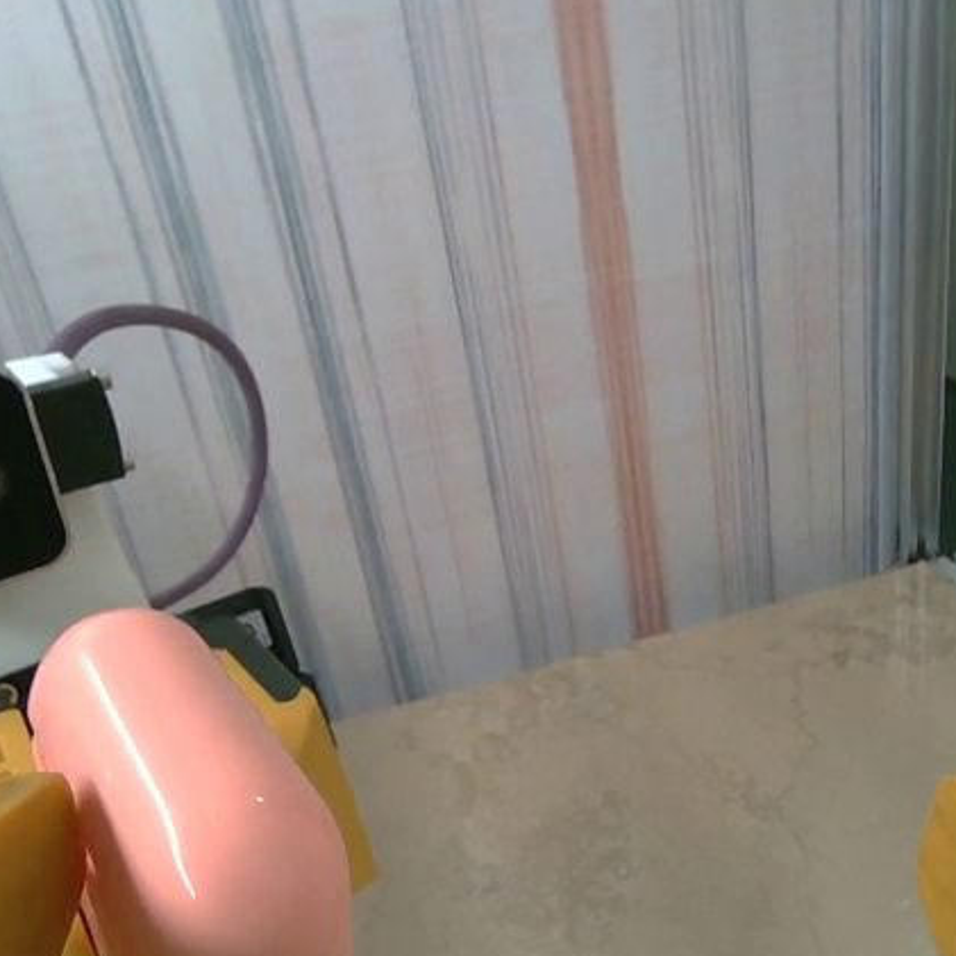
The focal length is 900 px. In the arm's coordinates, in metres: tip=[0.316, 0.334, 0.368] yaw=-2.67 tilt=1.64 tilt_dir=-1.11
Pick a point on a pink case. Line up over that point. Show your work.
Pink case: pixel (207, 843)
Where the gripper would land: below the picture
Error right in the picture ≈ -0.027 m
Error up in the picture ≈ -0.009 m (as if seen from straight overhead; perspective puts the point's pixel above the landing spot)
Picture right, in the arm's axes = (cos(yaw), sin(yaw)) = (cos(-2.67), sin(-2.67)) = (-0.891, -0.454)
Picture up, in the arm's axes = (-sin(yaw), cos(yaw)) = (0.454, -0.891)
Move = error right × picture right + error up × picture up = -0.027 × (-0.891, -0.454) + (-0.009) × (0.454, -0.891) = (0.020, 0.020) m
Goal = tip + move = (0.316, 0.334) + (0.020, 0.020) = (0.336, 0.354) m
Distance to move = √(0.020² + 0.020²) = 0.028 m
Lined up already (within 0.02 m)? 0.028 ≥ 0.02, so no
